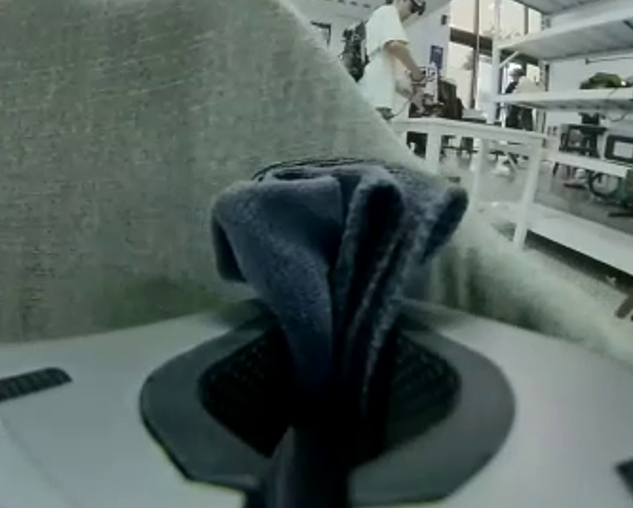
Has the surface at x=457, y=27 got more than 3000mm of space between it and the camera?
yep
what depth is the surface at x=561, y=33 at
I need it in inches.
39.9in
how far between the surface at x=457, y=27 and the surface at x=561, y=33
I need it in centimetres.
460.4cm
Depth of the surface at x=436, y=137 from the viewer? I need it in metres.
1.267m
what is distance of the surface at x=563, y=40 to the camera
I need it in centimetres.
110.9cm
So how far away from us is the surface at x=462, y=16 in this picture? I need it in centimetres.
393.4cm
